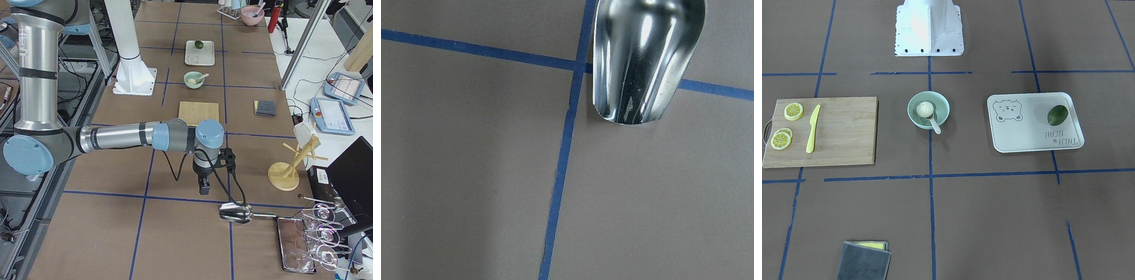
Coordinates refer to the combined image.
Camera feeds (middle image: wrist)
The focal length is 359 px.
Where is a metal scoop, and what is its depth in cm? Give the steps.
Pixel: (647, 39)
Endpoints: (593, 24), (690, 59)
Span in the image = sqrt((690 - 593)**2 + (59 - 24)**2) = 103 px
Real span ~ 9.5 cm
Depth = focal length * real span / span in the image = 359 * 9.5 / 103 = 33.1 cm
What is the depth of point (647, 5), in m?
0.325
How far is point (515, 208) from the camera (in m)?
0.364
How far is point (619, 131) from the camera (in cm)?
36.1
